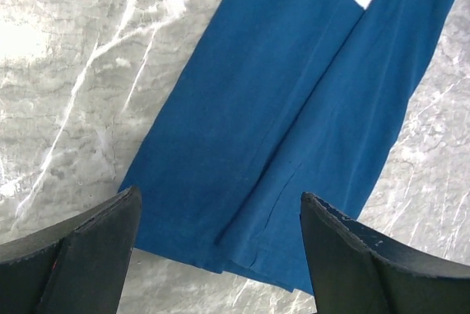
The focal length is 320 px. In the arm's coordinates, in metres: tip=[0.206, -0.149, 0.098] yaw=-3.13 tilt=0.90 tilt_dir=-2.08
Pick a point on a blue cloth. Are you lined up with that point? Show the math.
Blue cloth: pixel (286, 105)
Going straight down, the gripper lands at: (157, 170)
Offset right in the picture ≈ 0.105 m
Offset up in the picture ≈ 0.046 m
Picture right, in the arm's axes = (cos(yaw), sin(yaw)) = (cos(-3.13), sin(-3.13)) = (-1.000, -0.012)
Picture up, in the arm's axes = (-sin(yaw), cos(yaw)) = (0.012, -1.000)
Move = offset right × picture right + offset up × picture up = 0.105 × (-1.000, -0.012) + 0.046 × (0.012, -1.000) = (-0.104, -0.047) m
New position = tip + move = (0.206, -0.149) + (-0.104, -0.047) = (0.102, -0.196) m
Distance to move = √((-0.104)² + (-0.047)²) = 0.114 m
Lined up (within 0.02 m)? 0.114 ≥ 0.02, so no
